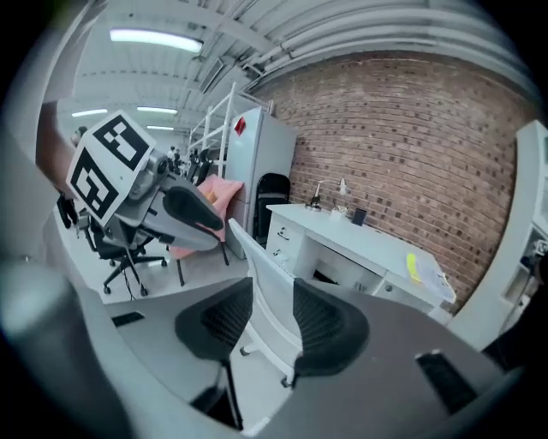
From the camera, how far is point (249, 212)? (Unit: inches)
About 47.6 inches
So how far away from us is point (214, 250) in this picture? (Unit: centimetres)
About 144.8 centimetres
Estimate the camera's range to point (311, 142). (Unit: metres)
About 1.247 metres
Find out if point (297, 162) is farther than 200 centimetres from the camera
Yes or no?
No
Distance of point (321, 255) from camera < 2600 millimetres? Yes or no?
Yes
